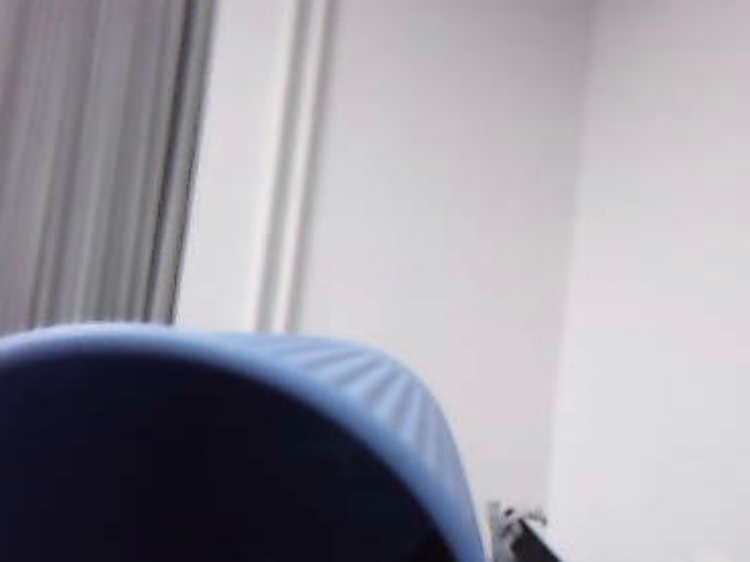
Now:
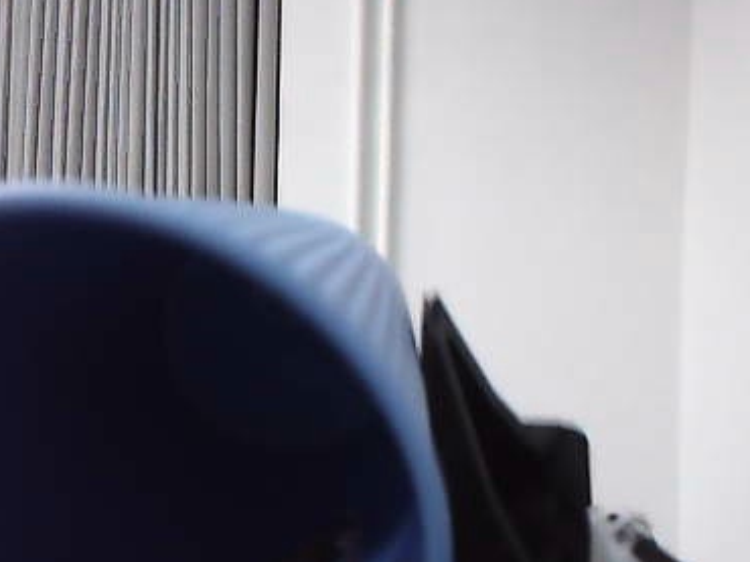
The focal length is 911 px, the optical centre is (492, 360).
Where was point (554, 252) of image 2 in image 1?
[438, 382]
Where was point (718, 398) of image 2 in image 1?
[580, 531]
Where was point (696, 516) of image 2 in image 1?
out of view
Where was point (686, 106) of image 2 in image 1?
[563, 261]
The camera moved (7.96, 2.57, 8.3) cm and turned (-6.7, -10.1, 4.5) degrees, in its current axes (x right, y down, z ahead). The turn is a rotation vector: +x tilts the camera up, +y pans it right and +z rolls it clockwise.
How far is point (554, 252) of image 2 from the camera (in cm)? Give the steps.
In image 1: (438, 382)
Lens distortion: small
With the camera's turn undone = (438, 382) rotated by (6.7, 10.1, -4.5) degrees = (597, 273)
Shift in x = 597 − 554 = 43 px
Pixels from centre = 597 − 492 = 105 px
Depth = (focal length × move right − pixels from centre × move ahead) ÷ shift = (911 × 7.96 − 105 × 8.3) ÷ 43 = (7251.56 − 871.5) ÷ 43 = 6380.06 ÷ 43 = 148.4 cm
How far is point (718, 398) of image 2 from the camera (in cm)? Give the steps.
In image 1: (580, 531)
Lens distortion: small
With the camera's turn undone = (580, 531) rotated by (6.7, 10.1, -4.5) degrees = (754, 412)
Shift in x = 754 − 718 = 36 px
Pixels from centre = 754 − 492 = 262 px
Depth = (focal length × move right − pixels from centre × move ahead) ÷ shift = (911 × 7.96 − 262 × 8.3) ÷ 36 = (7251.56 − 2174.6) ÷ 36 = 5076.96 ÷ 36 = 141.0 cm
